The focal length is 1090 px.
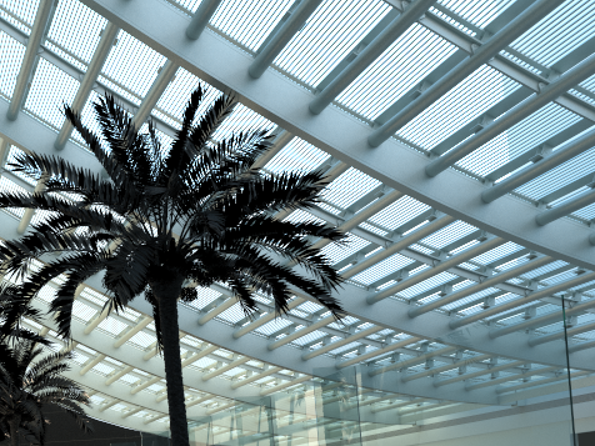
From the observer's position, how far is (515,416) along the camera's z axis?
9.05 meters

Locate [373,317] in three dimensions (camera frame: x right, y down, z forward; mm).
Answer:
(1530, 1888, 22243)

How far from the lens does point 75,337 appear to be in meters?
32.2

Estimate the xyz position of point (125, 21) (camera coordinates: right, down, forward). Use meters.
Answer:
(-2.25, -2.54, 15.26)

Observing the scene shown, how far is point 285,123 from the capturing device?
15803 mm

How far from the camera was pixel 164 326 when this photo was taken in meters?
15.0

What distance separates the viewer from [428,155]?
654 inches

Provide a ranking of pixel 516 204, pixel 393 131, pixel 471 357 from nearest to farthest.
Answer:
pixel 471 357 < pixel 393 131 < pixel 516 204

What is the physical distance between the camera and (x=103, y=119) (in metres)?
15.7

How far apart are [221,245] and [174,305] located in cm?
114

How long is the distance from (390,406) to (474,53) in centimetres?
450

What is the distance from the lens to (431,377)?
34.2ft

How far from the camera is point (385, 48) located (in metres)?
13.9

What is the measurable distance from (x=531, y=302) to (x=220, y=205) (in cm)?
870

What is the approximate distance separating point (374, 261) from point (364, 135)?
4322 millimetres

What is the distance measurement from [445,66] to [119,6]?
4.32 metres

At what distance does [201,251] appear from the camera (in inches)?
635

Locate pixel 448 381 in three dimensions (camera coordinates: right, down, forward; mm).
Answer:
(1405, 1448, 10129)

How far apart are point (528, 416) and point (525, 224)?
8.14 metres

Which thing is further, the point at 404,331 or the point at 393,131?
the point at 404,331

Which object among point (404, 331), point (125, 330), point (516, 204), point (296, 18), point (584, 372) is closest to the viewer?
point (296, 18)

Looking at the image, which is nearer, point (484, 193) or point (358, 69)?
point (358, 69)

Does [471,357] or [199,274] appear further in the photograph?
[199,274]
